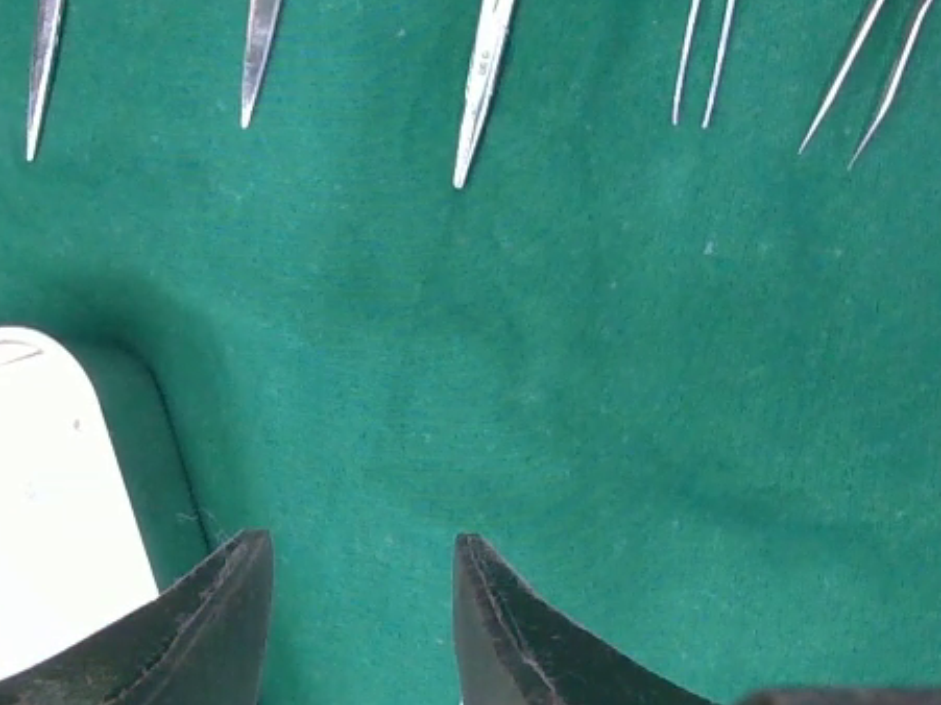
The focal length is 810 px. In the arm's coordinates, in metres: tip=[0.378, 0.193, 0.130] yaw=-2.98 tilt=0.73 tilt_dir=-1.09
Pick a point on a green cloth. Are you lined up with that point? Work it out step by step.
Green cloth: at (731, 382)
Where the gripper would land if lowered vertically: (470, 450)
Error right in the picture ~ 0.075 m
Error up in the picture ~ 0.023 m
Picture right, in the arm's axes = (cos(yaw), sin(yaw)) = (cos(-2.98), sin(-2.98)) = (-0.987, -0.161)
Picture up, in the arm's axes = (-sin(yaw), cos(yaw)) = (0.161, -0.987)
Move = error right * picture right + error up * picture up = 0.075 * (-0.987, -0.161) + 0.023 * (0.161, -0.987) = (-0.070, -0.035) m
Goal = tip + move = (0.378, 0.193) + (-0.070, -0.035) = (0.308, 0.158) m
Distance to move = sqrt((-0.070)**2 + (-0.035)**2) = 0.078 m
Lined up (within 0.02 m)? 0.078 >= 0.02, so no
